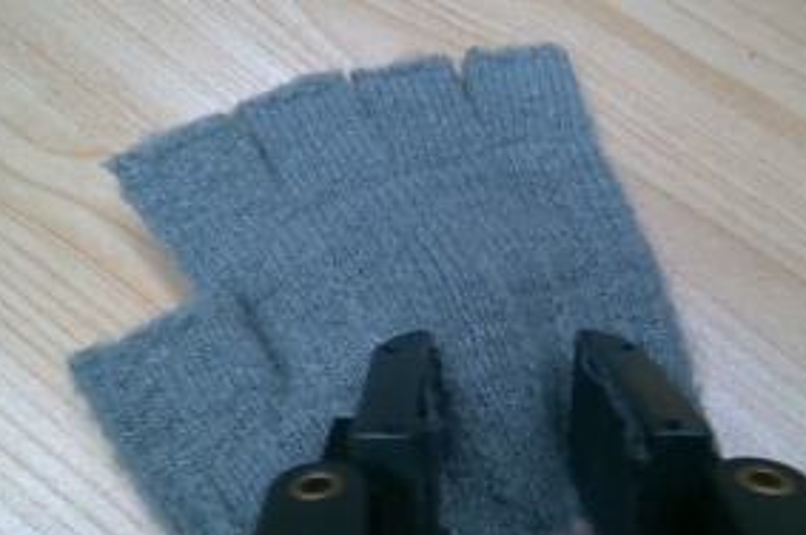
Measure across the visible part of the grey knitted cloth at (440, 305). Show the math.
Physical size: about 11.0 cm
Opposite edges: (108, 434), (637, 229)
Size in the image = sqrt((637 - 108)^2 + (434 - 229)^2) = 567 px
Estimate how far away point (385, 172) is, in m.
0.113
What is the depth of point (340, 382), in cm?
9.6
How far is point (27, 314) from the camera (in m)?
0.122
